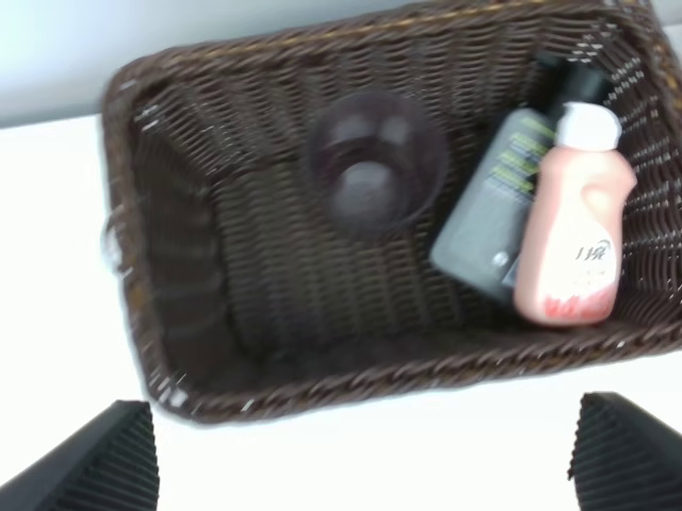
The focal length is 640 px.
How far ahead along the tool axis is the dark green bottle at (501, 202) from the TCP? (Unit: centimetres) approximately 22.5 centimetres
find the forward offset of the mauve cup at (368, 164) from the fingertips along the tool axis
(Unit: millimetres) approximately 289 millimetres
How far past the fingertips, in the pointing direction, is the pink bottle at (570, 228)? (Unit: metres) approximately 0.197 metres
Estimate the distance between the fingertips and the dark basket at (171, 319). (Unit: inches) approximately 8.7 inches
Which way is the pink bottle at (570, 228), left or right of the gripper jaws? right
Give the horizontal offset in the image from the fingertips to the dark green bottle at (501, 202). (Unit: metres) 0.080 metres to the right
